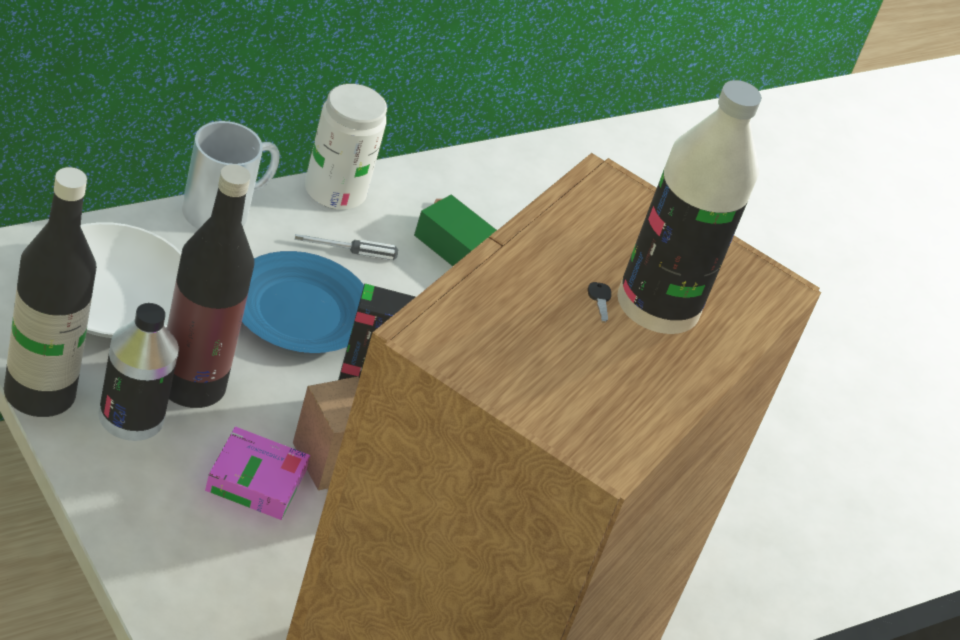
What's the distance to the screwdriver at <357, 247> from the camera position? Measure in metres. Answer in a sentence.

The camera sees the screwdriver at <357, 247> at a depth of 2.65 metres.

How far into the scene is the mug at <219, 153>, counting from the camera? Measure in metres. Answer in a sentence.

From the viewpoint of this photo, the mug at <219, 153> is 2.64 metres away.

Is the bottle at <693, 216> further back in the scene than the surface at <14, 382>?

no

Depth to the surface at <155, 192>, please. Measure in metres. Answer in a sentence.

The surface at <155, 192> has a depth from the camera of 3.16 metres.

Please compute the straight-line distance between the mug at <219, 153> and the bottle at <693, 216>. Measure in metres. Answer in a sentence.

As the crow flies, the mug at <219, 153> to the bottle at <693, 216> is 1.04 metres.

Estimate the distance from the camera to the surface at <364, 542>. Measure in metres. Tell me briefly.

The surface at <364, 542> sits 1.84 metres from the camera.

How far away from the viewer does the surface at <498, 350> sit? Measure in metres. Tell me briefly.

The scene depth at the surface at <498, 350> is 1.74 metres.

